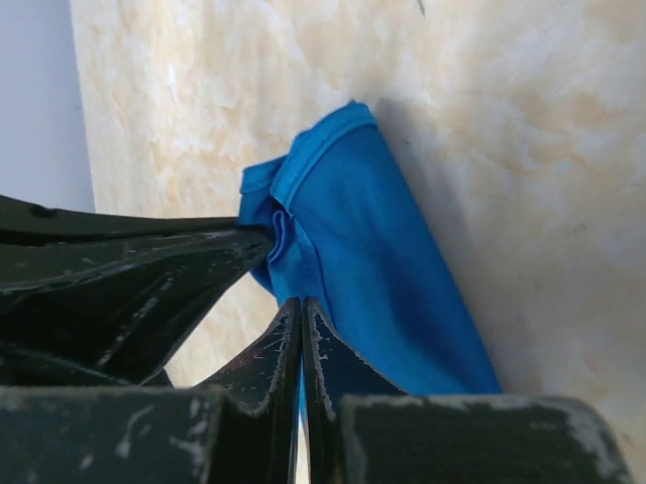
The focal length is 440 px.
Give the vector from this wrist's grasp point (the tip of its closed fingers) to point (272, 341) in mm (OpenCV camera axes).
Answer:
(-5, 1, -48)

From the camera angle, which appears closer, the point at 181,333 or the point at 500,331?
the point at 500,331

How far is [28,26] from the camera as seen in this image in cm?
55.2

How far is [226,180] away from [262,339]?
167mm

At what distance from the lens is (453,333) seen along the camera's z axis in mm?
128

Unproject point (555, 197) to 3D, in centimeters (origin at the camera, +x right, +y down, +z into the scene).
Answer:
(5.6, -1.1, 10.5)

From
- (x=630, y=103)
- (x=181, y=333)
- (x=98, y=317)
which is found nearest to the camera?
(x=630, y=103)

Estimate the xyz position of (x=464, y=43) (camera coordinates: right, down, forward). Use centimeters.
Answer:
(3.8, -5.3, 11.7)

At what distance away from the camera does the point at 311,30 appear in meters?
0.167

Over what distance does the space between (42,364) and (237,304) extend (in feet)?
0.465

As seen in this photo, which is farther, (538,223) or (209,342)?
(209,342)

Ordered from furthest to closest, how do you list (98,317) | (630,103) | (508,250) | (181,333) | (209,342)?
1. (209,342)
2. (181,333)
3. (98,317)
4. (508,250)
5. (630,103)

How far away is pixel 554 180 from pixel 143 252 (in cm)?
12.6

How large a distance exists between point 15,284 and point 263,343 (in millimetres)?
78

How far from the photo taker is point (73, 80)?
604mm

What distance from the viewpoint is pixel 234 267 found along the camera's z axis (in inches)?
6.78

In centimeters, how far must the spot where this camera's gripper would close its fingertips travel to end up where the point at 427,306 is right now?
4.2

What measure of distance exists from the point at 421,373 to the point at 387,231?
4.6cm

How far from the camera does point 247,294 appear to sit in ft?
0.847

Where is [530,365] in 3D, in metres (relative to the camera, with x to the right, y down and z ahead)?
(0.056, 0.033, 0.118)

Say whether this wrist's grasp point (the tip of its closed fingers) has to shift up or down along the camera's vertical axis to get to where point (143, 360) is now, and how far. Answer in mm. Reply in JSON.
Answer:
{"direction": "down", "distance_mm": 25}

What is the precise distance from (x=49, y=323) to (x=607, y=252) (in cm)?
16.2

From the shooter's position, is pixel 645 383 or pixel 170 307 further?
pixel 170 307

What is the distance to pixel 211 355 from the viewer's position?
13.19 inches

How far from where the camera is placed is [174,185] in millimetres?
332

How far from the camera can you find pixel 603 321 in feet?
0.333

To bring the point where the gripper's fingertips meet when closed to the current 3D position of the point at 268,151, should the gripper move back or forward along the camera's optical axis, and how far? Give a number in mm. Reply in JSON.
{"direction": "forward", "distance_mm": 61}
